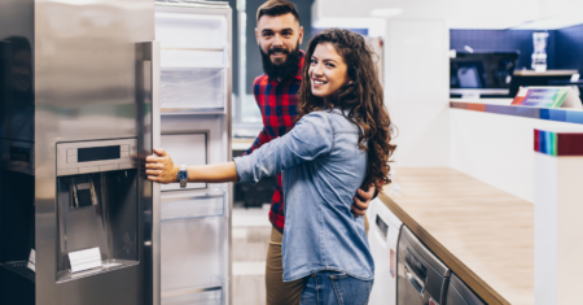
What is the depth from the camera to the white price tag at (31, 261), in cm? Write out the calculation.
Opposite edges: (32, 248), (32, 271)
Physical span across the view ≈ 6.4 cm
Span in pixels = 271 - 248 = 23 px
Focal length ≈ 480 px
Distance = focal length · physical span / span in pixels = 480 · 6.4 / 23 = 133.6 cm
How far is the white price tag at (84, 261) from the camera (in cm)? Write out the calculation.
Opposite edges: (69, 262), (101, 256)
Physical span across the view ≈ 9.2 cm
Span in pixels = √((101 - 69)² + (262 - 256)²) = 33 px
Distance = focal length · physical span / span in pixels = 480 · 9.2 / 33 = 133.8 cm
